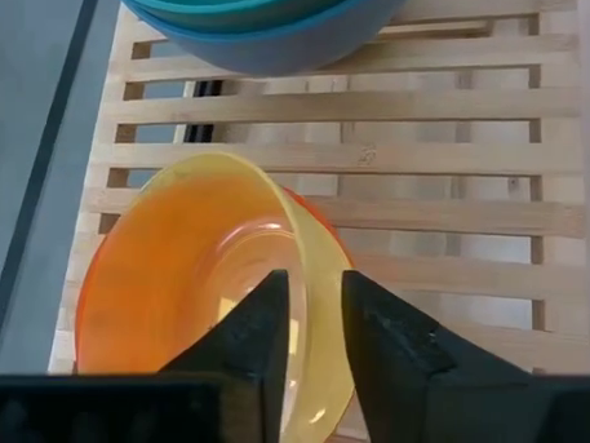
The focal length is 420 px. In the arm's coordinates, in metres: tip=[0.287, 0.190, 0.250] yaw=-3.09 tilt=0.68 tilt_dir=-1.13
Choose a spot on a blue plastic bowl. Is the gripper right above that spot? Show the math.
Blue plastic bowl: at (287, 49)
Spot straight below the gripper: (358, 306)
Offset right in the image ~ -0.012 m
Offset up in the image ~ 0.091 m
Image right, in the arm's axes = (cos(yaw), sin(yaw)) = (cos(-3.09), sin(-3.09)) = (-0.999, -0.052)
Image up, in the arm's axes = (-sin(yaw), cos(yaw)) = (0.052, -0.999)
Move = offset right * image right + offset up * image up = -0.012 * (-0.999, -0.052) + 0.091 * (0.052, -0.999) = (0.017, -0.090) m
Target = tip + move = (0.287, 0.190) + (0.017, -0.090) = (0.304, 0.100) m
Length of the move = sqrt(0.017**2 + (-0.090)**2) = 0.092 m
Lined up (within 0.02 m)? 0.092 >= 0.02, so no
